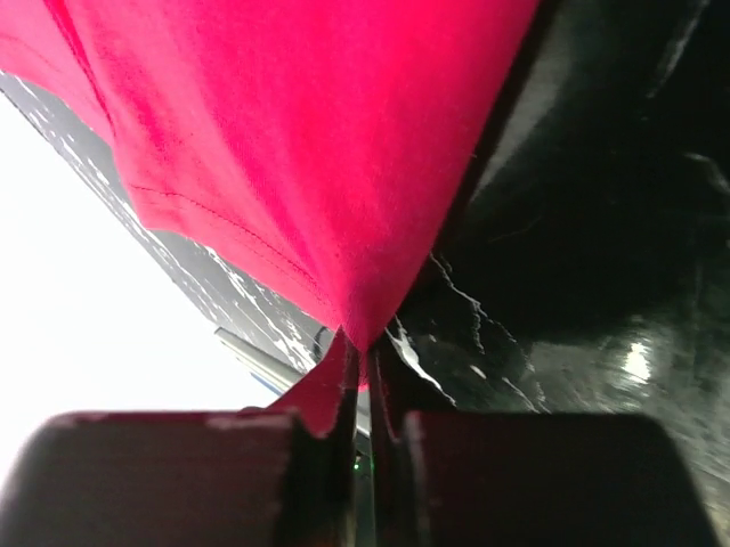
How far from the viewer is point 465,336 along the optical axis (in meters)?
0.11

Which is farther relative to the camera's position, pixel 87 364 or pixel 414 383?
pixel 87 364

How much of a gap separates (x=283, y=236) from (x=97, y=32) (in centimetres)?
6.9

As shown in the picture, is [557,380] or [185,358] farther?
[185,358]

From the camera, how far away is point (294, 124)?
0.276 ft

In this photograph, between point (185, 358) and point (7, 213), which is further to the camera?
point (185, 358)

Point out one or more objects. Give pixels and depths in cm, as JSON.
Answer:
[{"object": "cloth", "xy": [321, 149], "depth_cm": 8.4}]

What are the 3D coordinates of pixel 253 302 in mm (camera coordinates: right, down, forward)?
(-67, 14, 258)

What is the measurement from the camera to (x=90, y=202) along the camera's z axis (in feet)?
1.44

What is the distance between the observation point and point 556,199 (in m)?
0.07

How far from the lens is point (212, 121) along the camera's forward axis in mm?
103

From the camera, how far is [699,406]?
7.3cm

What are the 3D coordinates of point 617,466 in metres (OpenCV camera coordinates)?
(0.018, 0.013, 0.032)

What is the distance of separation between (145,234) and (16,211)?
14.5 cm

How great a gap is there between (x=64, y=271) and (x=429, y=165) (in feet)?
1.57

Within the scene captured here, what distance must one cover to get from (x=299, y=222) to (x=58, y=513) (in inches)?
3.29

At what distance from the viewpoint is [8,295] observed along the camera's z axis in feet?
1.36

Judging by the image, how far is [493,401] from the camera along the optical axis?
127 mm
